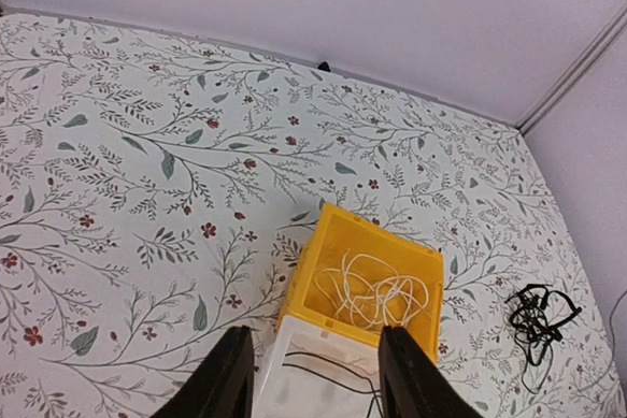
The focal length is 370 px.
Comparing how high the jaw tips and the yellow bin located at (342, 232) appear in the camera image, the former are lower.
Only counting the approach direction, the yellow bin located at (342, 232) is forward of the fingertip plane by 0.22 meters.
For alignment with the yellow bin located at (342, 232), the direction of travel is right.
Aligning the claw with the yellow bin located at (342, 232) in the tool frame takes 0.02 meters to the right and 0.13 meters down.
